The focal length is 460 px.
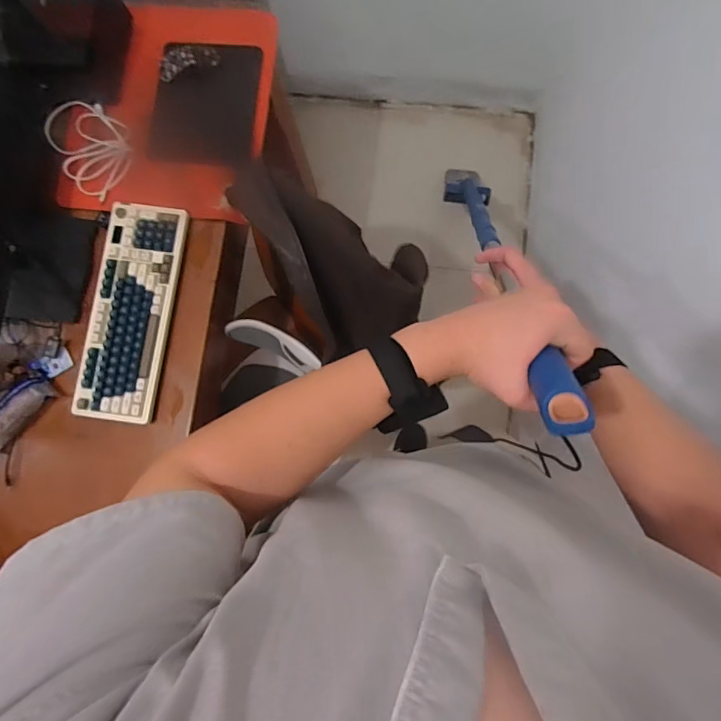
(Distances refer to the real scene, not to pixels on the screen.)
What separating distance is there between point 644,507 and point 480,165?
1.64 m

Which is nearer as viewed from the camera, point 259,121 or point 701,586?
point 701,586

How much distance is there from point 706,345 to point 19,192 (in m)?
1.20

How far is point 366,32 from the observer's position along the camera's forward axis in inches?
64.10

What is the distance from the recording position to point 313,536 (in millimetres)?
297

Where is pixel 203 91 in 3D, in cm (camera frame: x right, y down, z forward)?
(-32.6, -55.7, 94.2)

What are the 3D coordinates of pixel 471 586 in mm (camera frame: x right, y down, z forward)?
(61, 123, 249)

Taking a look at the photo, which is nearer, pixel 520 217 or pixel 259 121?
pixel 259 121

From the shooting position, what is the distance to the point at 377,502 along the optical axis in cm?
35.2

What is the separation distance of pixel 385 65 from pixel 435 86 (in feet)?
0.68

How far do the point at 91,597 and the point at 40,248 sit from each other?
2.735 ft

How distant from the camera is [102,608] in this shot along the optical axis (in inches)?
9.45

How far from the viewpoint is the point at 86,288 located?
89.1cm

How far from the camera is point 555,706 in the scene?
18.6 centimetres

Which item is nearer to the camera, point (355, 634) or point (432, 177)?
point (355, 634)

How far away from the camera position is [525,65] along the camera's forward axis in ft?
5.34

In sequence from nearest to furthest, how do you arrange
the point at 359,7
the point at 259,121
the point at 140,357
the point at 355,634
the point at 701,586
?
the point at 355,634
the point at 701,586
the point at 140,357
the point at 259,121
the point at 359,7

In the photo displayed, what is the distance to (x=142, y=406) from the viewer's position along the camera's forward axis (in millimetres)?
840

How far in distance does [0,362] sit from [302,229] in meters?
0.63

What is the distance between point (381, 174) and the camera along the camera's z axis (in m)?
1.79

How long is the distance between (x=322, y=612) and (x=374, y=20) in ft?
6.29

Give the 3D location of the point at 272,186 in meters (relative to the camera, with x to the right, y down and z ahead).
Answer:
(-0.129, -0.254, 0.664)

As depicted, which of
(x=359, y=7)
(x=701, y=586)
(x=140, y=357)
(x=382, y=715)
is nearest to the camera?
(x=382, y=715)
